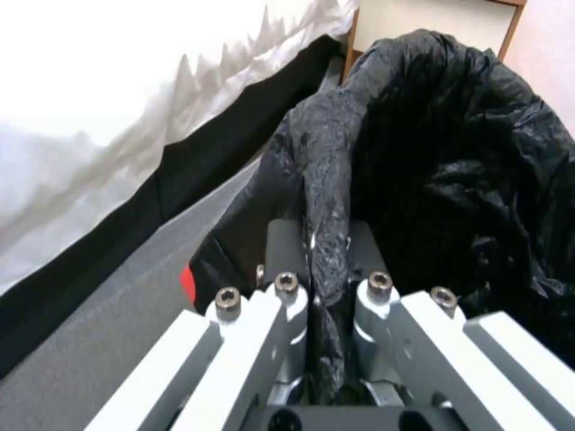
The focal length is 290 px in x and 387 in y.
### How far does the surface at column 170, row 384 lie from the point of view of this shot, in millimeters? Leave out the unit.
66

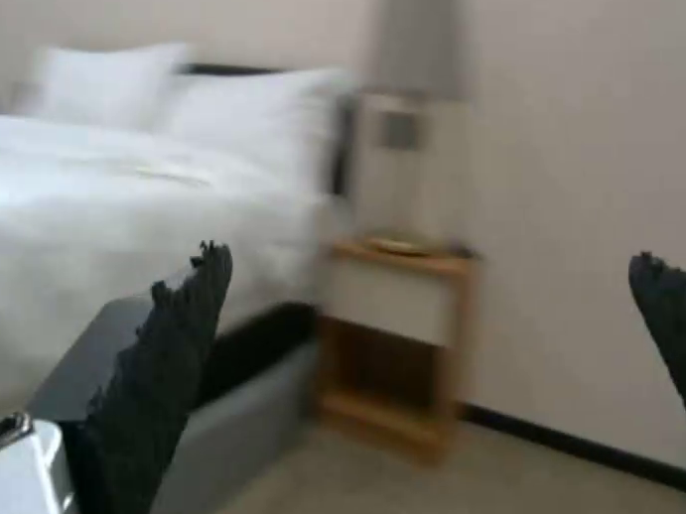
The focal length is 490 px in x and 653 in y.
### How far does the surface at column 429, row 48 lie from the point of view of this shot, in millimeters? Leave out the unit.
1303

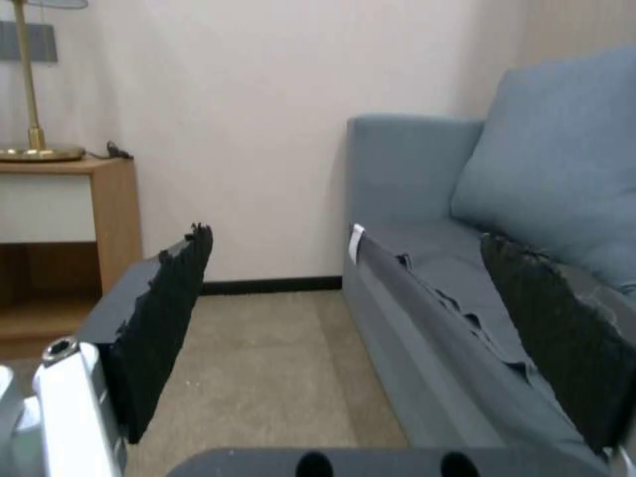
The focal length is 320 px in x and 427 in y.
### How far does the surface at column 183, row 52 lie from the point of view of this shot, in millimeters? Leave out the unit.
1192

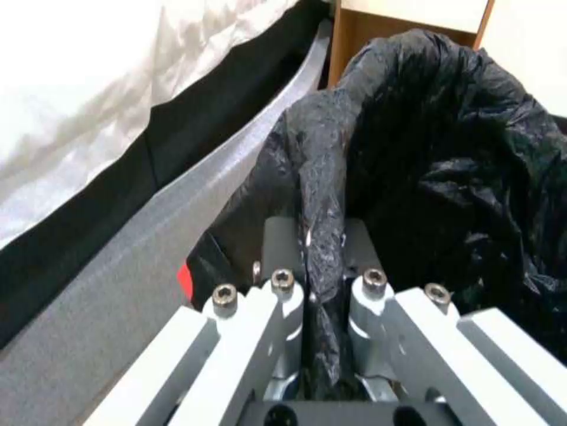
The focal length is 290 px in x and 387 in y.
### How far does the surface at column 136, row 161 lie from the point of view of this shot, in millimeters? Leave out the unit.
384

